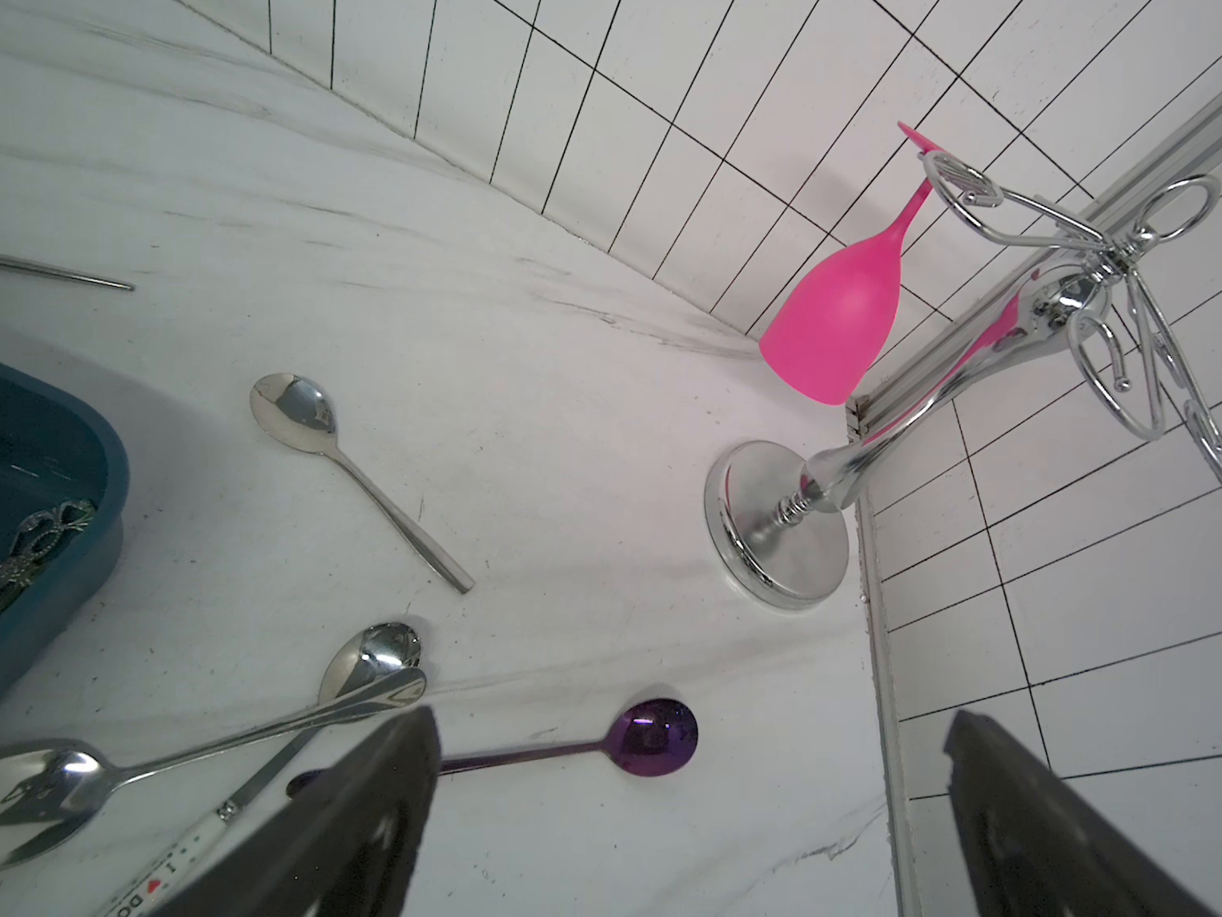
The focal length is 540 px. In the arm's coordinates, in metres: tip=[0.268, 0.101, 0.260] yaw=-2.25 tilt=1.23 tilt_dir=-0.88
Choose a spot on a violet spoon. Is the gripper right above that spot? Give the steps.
Violet spoon: at (657, 739)
Going straight down, the gripper lands at: (442, 862)
Gap right in the image ≈ 0.102 m
Gap up in the image ≈ 0.059 m
Image right, in the arm's axes = (cos(yaw), sin(yaw)) = (cos(-2.25), sin(-2.25)) = (-0.628, -0.778)
Image up, in the arm's axes = (-sin(yaw), cos(yaw)) = (0.778, -0.628)
Move = gap right · image right + gap up · image up = 0.102 · (-0.628, -0.778) + 0.059 · (0.778, -0.628) = (-0.018, -0.116) m
Target = tip + move = (0.268, 0.101) + (-0.018, -0.116) = (0.250, -0.015) m
Length of the move = √((-0.018)² + (-0.116)²) = 0.117 m
Lined up (within 0.02 m)? 0.117 ≥ 0.02, so no
